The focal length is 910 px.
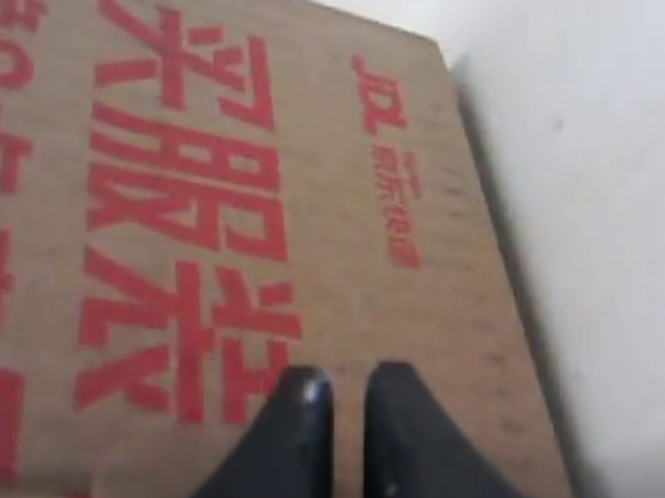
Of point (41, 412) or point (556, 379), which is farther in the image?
point (556, 379)

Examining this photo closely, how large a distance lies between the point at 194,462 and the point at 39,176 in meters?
0.047

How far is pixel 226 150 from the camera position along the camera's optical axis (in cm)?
15.1

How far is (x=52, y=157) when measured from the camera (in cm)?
13.3

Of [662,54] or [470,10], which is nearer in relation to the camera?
[662,54]

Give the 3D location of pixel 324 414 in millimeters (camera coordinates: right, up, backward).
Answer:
(-1, -19, -103)

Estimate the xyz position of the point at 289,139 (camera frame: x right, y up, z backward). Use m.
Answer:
(-0.008, 0.019, -0.160)

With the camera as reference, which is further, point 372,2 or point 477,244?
point 372,2

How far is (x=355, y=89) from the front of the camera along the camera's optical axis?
177 millimetres

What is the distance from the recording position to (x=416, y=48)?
19.6 centimetres

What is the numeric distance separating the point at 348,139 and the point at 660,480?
77mm

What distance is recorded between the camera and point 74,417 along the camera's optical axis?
0.371ft

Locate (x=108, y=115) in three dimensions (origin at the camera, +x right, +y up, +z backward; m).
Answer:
(-0.036, 0.021, -0.143)

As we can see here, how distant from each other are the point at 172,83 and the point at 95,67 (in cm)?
1.3

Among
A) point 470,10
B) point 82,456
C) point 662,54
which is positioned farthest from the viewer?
point 470,10

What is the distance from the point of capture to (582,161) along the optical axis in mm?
167

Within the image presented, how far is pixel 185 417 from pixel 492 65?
11.5 cm

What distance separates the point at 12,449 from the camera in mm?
107

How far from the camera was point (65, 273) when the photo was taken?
0.124 metres

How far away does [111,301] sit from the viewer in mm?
125

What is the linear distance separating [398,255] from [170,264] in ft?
0.138

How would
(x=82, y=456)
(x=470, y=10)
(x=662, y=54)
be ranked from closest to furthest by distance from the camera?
(x=82, y=456)
(x=662, y=54)
(x=470, y=10)

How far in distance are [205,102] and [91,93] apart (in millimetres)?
20
